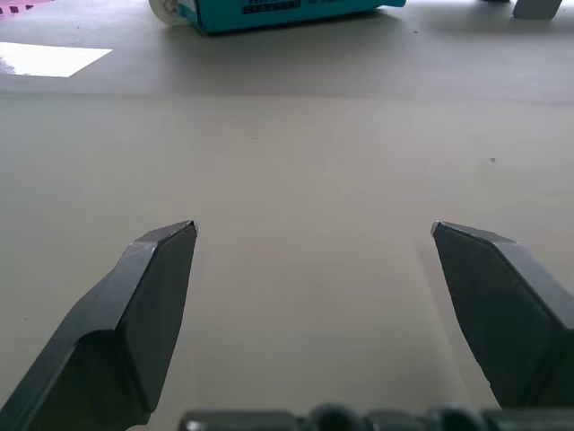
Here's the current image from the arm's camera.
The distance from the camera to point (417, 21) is 14.9 inches.
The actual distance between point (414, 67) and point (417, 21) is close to 6.0 inches.
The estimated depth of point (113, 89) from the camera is 9.7 inches.
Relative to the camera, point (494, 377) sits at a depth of 2.9 inches.
